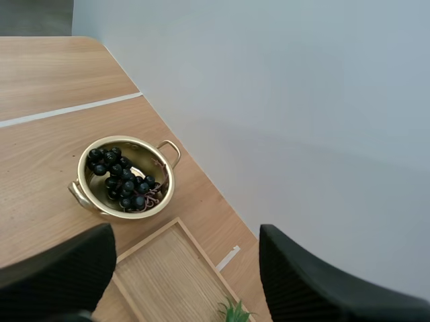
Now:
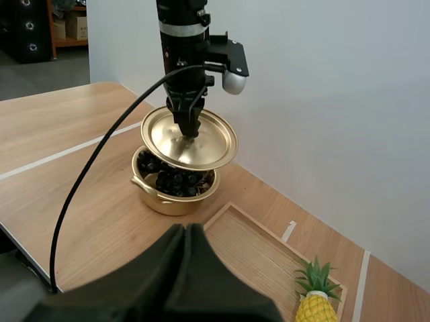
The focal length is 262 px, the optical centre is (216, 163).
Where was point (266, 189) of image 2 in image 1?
[222, 206]
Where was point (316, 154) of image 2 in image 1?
[278, 192]
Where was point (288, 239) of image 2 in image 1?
[225, 266]
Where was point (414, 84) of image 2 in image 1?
[389, 166]
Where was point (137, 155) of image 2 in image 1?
[87, 152]
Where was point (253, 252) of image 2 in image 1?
[184, 276]
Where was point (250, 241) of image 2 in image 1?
[186, 263]
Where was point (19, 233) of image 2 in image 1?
out of view
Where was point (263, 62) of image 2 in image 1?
[252, 83]
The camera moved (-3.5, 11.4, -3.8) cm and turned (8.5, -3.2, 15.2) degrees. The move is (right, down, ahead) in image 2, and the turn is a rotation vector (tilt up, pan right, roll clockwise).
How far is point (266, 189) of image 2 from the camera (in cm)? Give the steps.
Match in image 1: (222, 206)
Lens distortion: small
With the camera's turn undone = (222, 206) rotated by (-8.5, 3.2, -15.2) degrees = (254, 242)
Shift in y = 242 - 189 = 53 px
Pixels from centre = 242 - 163 = 79 px
Depth = (focal length * move down - pixels from centre * move ahead) / shift = (262 * 11.4 - 79 * (-3.8)) / 53 = (2986.8 - (-300.2)) / 53 = 3287 / 53 = 62.0 cm
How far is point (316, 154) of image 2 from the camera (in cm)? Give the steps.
Match in image 1: (278, 192)
Lens distortion: small
With the camera's turn undone = (278, 192) rotated by (-8.5, 3.2, -15.2) degrees = (306, 212)
Shift in y = 212 - 154 = 58 px
Pixels from centre = 212 - 163 = 49 px
Depth = (focal length * move down - pixels from centre * move ahead) / shift = (262 * 11.4 - 49 * (-3.8)) / 58 = (2986.8 - (-186.2)) / 58 = 3173 / 58 = 54.7 cm
